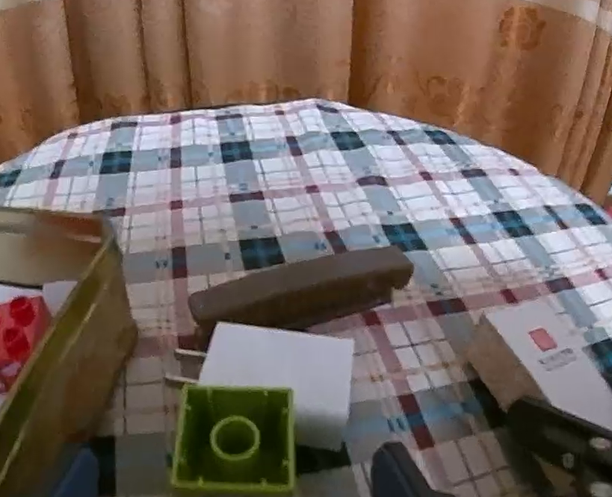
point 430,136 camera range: 35.4 centimeters
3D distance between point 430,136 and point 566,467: 28.2 centimeters
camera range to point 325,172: 30.1 centimeters
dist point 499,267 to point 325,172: 12.7 centimeters
